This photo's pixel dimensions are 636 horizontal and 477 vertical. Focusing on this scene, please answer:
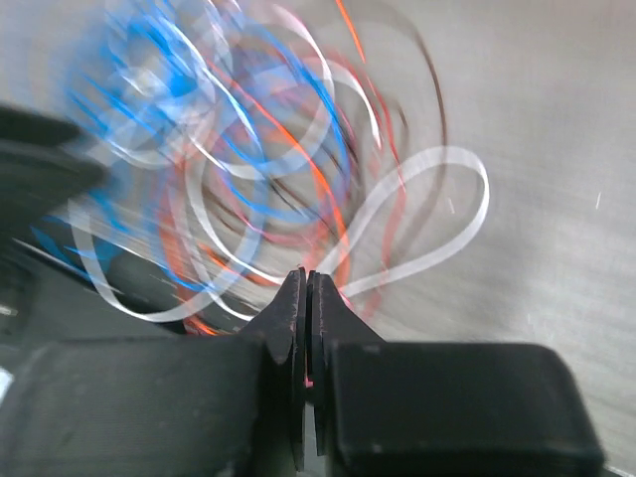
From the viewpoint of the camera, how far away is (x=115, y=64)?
1.056ft

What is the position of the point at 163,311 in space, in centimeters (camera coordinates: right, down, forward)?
(-12.1, 5.7, 30.1)

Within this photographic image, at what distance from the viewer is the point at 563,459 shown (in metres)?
0.029

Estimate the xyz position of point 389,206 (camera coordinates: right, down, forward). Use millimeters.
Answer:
(44, -20, 249)

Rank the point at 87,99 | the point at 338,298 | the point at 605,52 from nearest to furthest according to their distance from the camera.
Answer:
the point at 338,298 < the point at 605,52 < the point at 87,99

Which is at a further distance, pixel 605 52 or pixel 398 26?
pixel 398 26

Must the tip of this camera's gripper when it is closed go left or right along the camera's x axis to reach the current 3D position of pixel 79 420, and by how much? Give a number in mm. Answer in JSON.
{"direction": "left", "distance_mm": 16}

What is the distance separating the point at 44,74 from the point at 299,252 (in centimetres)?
29.4

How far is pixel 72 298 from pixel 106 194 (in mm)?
94

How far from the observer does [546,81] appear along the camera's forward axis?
22.4 centimetres

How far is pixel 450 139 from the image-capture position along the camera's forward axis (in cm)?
23.9

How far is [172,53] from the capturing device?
0.305m

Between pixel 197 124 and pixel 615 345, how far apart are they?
304mm

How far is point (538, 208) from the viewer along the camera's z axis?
0.732 feet

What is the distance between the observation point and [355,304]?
0.253 metres

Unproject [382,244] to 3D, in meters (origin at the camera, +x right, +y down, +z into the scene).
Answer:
(0.040, 0.004, 0.249)

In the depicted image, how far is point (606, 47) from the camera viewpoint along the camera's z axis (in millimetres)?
216

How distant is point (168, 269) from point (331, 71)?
0.189m

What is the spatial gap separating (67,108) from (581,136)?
1.285 feet

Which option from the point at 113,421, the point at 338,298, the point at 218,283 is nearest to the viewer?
the point at 113,421

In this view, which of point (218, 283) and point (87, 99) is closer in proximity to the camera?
point (218, 283)

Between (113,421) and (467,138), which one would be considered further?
(467,138)

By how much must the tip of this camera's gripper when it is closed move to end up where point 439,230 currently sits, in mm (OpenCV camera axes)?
(77, -23, 90)

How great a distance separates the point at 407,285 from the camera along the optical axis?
0.799ft

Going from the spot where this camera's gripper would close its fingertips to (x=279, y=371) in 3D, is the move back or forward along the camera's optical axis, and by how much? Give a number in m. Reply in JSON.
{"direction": "back", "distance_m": 0.105}

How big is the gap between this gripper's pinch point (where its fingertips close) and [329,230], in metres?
0.113
